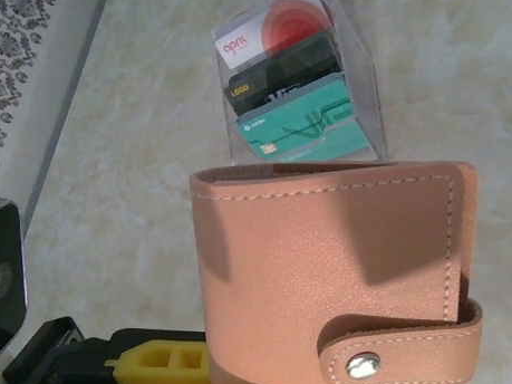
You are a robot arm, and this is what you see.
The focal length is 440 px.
Prompt: If this were one lens of a stereo pair, which would show the smaller disparity between left and right images: the silver snap or the black card at (283, 77)?
Response: The black card.

Prompt: In image pixel coordinates, with x growing rightward, does the red disc have a smaller x value than the silver snap?
Response: Yes.

Prompt: From the camera's view, which way should the red disc not be slid if it is meant to get closer to the silver snap sideways: left or right?
Response: Left.

